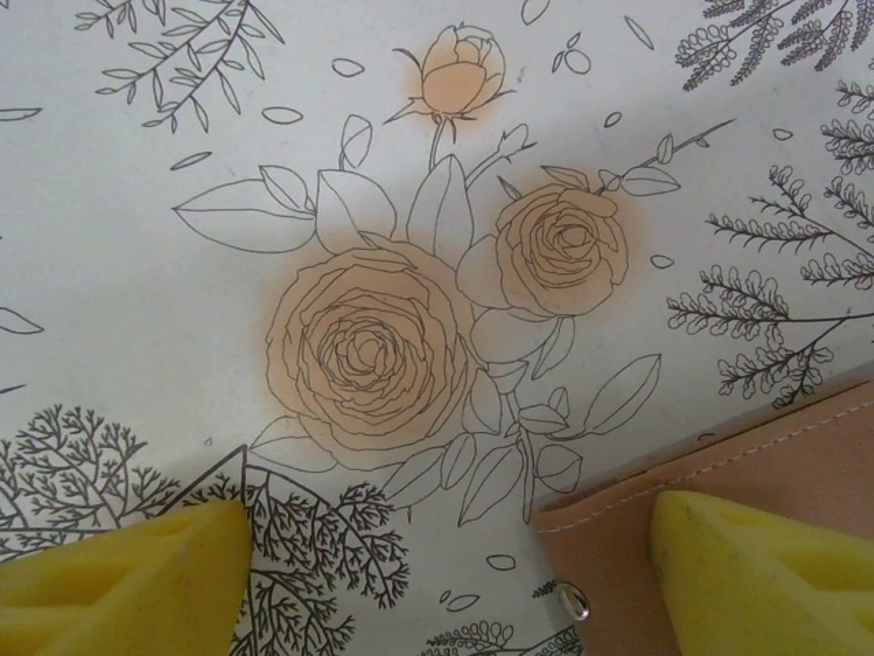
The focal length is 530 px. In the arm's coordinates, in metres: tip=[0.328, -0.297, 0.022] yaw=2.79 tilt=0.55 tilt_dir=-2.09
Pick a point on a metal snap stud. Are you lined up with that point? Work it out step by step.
Metal snap stud: at (575, 602)
Going straight down, the gripper lands at: (448, 515)
Offset right in the picture: about 0.023 m
Offset up in the picture: about -0.015 m
Picture right, in the arm's axes = (cos(yaw), sin(yaw)) = (cos(2.79), sin(2.79)) = (-0.939, 0.344)
Picture up, in the arm's axes = (-sin(yaw), cos(yaw)) = (-0.344, -0.939)
Move = offset right * picture right + offset up * picture up = 0.023 * (-0.939, 0.344) + (-0.015) * (-0.344, -0.939) = (-0.016, 0.022) m
Target = tip + move = (0.328, -0.297) + (-0.016, 0.022) = (0.312, -0.275) m
Length of the move = sqrt((-0.016)^2 + 0.022^2) = 0.027 m
Lined up (within 0.02 m)? 0.027 >= 0.02, so no
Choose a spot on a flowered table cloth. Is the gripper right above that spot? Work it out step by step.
Flowered table cloth: at (384, 272)
Going straight down, the gripper lands at: (448, 515)
Offset right in the picture: about -0.011 m
Offset up in the picture: about 0.046 m
Picture right, in the arm's axes = (cos(yaw), sin(yaw)) = (cos(2.79), sin(2.79)) = (-0.939, 0.344)
Picture up, in the arm's axes = (-sin(yaw), cos(yaw)) = (-0.344, -0.939)
Move = offset right * picture right + offset up * picture up = -0.011 * (-0.939, 0.344) + 0.046 * (-0.344, -0.939) = (-0.005, -0.047) m
Target = tip + move = (0.328, -0.297) + (-0.005, -0.047) = (0.323, -0.344) m
Length of the move = sqrt((-0.005)^2 + (-0.047)^2) = 0.047 m
Lined up (within 0.02 m)? 0.047 >= 0.02, so no
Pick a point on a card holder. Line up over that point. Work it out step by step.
Card holder: at (802, 465)
Going straight down, the gripper lands at: (448, 515)
Offset right in the picture: about 0.064 m
Offset up in the picture: about 0.009 m
Picture right, in the arm's axes = (cos(yaw), sin(yaw)) = (cos(2.79), sin(2.79)) = (-0.939, 0.344)
Picture up, in the arm's axes = (-sin(yaw), cos(yaw)) = (-0.344, -0.939)
Move = offset right * picture right + offset up * picture up = 0.064 * (-0.939, 0.344) + 0.009 * (-0.344, -0.939) = (-0.063, 0.014) m
Target = tip + move = (0.328, -0.297) + (-0.063, 0.014) = (0.265, -0.283) m
Length of the move = sqrt((-0.063)^2 + 0.014^2) = 0.065 m
Lined up to begin with (within 0.02 m)? 0.065 >= 0.02, so no
